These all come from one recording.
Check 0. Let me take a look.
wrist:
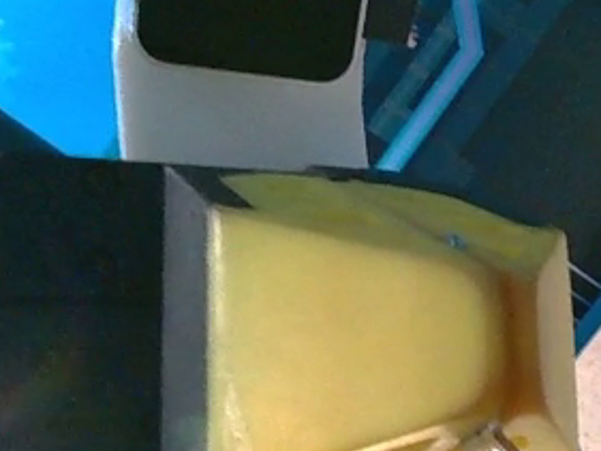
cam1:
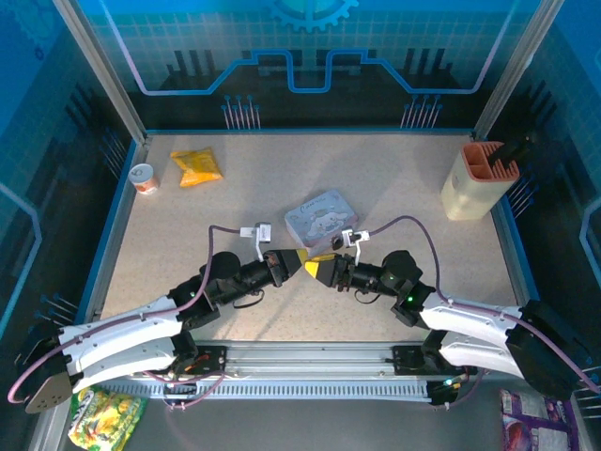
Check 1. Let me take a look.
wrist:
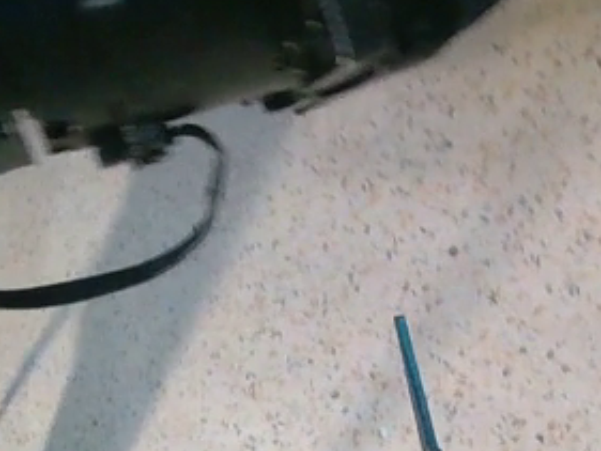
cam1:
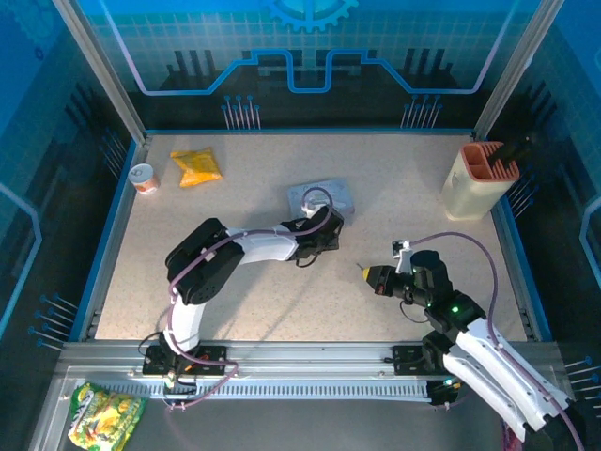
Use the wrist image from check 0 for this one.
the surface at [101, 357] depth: 14.9 centimetres.
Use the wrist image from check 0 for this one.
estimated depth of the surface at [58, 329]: 14.7 centimetres.
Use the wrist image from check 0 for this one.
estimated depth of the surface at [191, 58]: 15.8 centimetres.
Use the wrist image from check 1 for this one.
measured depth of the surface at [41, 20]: 16.4 centimetres.
